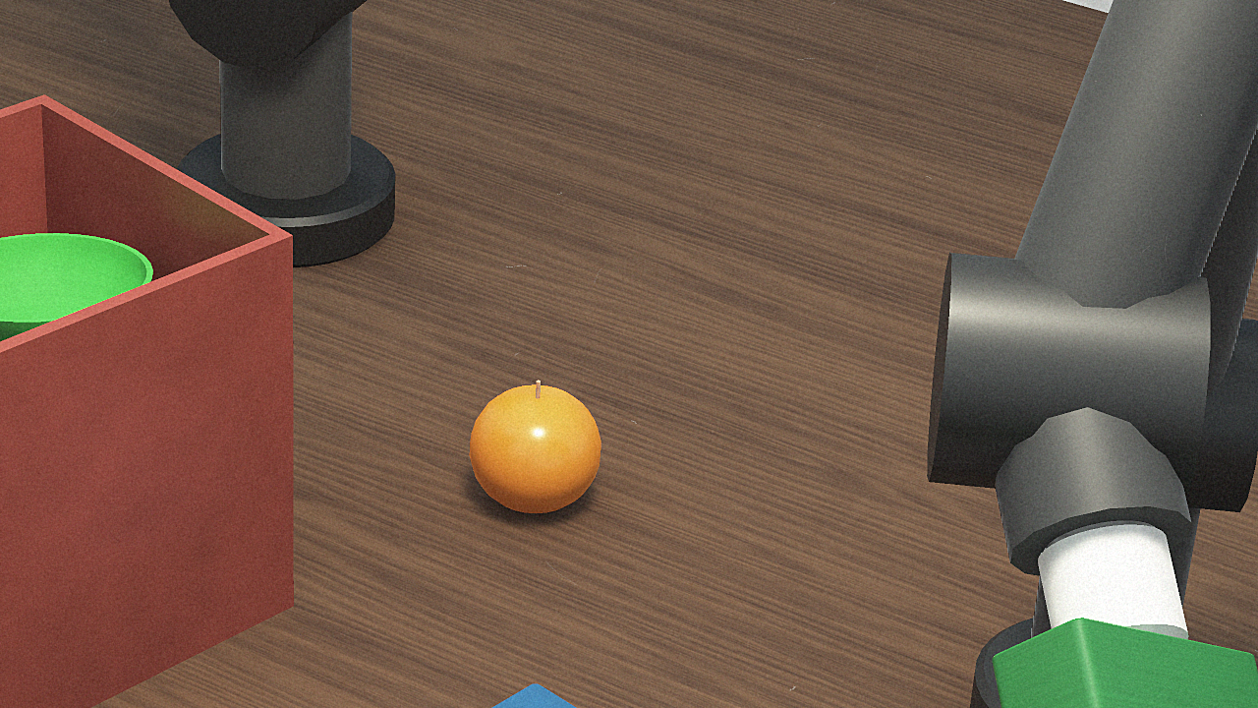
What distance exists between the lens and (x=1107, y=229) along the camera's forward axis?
1.156 meters

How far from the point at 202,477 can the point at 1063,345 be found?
51.2cm

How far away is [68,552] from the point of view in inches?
56.87

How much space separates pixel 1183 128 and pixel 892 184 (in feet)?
2.887

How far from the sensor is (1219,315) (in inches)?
52.53

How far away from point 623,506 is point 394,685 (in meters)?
0.207

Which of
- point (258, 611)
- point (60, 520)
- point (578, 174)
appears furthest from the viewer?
point (578, 174)

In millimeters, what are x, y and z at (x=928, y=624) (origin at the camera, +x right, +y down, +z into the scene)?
(158, 143, 1599)

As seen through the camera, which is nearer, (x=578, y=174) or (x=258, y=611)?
(x=258, y=611)

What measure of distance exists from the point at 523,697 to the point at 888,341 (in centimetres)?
43.0

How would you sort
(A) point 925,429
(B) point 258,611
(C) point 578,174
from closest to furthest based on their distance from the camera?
(B) point 258,611 < (A) point 925,429 < (C) point 578,174

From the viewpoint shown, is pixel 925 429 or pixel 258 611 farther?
pixel 925 429

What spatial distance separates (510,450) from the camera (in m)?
1.630

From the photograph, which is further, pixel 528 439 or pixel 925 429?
pixel 925 429

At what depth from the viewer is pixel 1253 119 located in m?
1.170

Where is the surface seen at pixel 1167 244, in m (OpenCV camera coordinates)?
(0.205, -0.042, 1.158)

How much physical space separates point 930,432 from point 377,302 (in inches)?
27.62

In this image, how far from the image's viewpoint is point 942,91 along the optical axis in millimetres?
2161

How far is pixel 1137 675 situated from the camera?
1.103 meters

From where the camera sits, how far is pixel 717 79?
2.158 metres

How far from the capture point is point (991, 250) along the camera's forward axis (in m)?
1.960

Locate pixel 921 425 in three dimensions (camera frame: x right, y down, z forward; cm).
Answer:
(17.1, 4.2, 177.1)

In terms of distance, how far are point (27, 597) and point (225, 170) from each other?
527 mm
